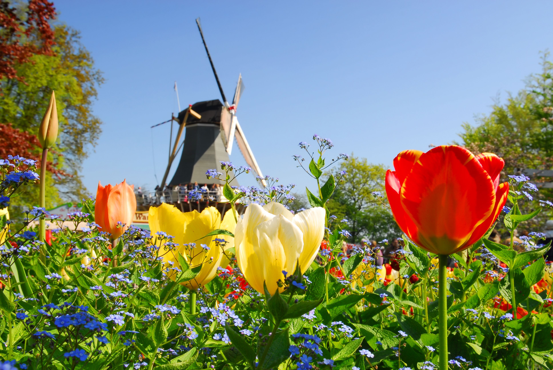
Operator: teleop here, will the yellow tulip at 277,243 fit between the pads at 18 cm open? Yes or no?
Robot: Yes.
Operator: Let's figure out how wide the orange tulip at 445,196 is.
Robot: 8.3 cm.
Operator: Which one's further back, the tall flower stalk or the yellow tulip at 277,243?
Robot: The tall flower stalk.
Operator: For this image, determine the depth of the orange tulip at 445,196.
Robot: 34.9 cm.
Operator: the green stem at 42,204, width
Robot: 0.6 cm.
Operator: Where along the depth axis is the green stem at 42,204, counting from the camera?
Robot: 55.2 cm.
